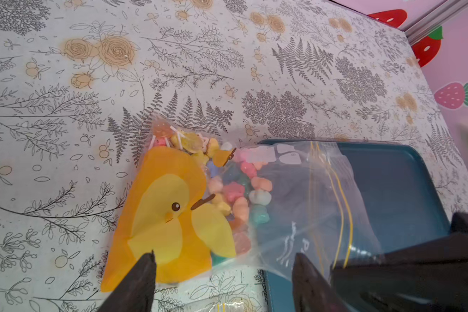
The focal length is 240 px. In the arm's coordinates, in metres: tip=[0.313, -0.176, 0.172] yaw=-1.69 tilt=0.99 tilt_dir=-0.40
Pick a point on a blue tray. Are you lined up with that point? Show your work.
Blue tray: pixel (405, 211)
Going straight down, the gripper lands at: (170, 257)
Offset right in the picture ≈ 0.370 m
Offset up in the picture ≈ 0.058 m
Picture right, in the arm's axes = (cos(yaw), sin(yaw)) = (cos(-1.69), sin(-1.69)) = (-0.119, -0.993)
Picture up, in the arm's axes = (-sin(yaw), cos(yaw)) = (0.993, -0.119)
Move = offset right × picture right + offset up × picture up = 0.370 × (-0.119, -0.993) + 0.058 × (0.993, -0.119) = (0.014, -0.374) m
Target = tip + move = (0.313, -0.176) + (0.014, -0.374) = (0.327, -0.550) m
Distance to move = √(0.014² + (-0.374)²) = 0.374 m
Lined up (within 0.02 m)? 0.374 ≥ 0.02, so no
